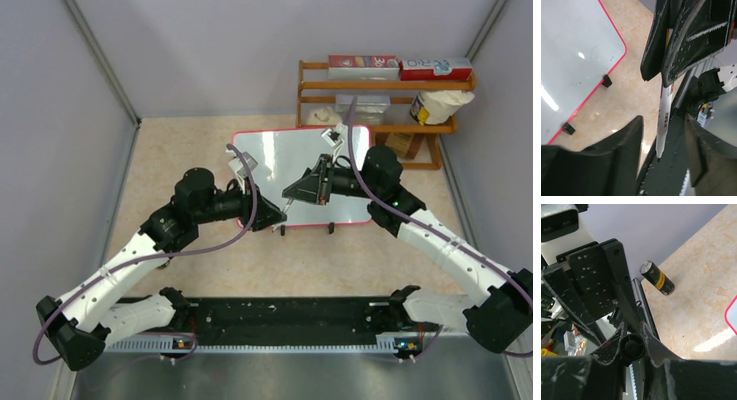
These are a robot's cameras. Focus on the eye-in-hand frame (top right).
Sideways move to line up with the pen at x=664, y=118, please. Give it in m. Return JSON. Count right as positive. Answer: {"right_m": 0.002}
